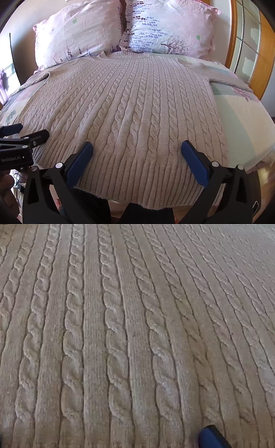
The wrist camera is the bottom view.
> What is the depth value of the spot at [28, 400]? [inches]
4.5
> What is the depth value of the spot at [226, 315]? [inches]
7.0
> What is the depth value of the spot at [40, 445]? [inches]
3.9
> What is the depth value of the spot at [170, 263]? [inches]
8.7
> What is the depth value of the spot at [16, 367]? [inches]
4.9
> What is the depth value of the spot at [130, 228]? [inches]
10.5
